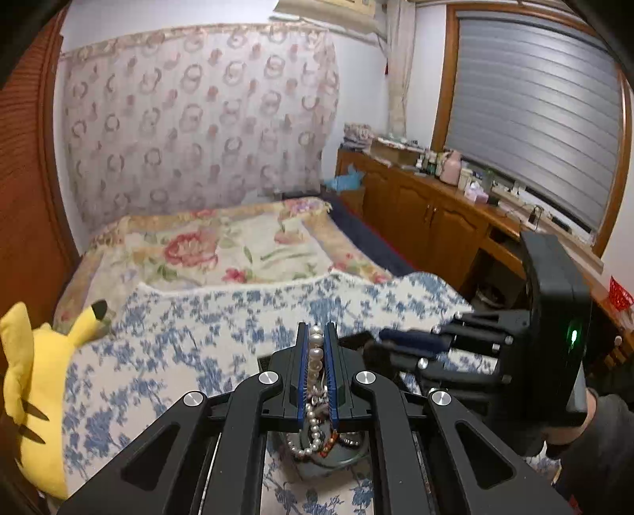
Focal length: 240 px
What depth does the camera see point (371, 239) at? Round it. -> 4 feet
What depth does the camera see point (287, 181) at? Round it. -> 7 feet
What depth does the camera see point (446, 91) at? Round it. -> 4 feet
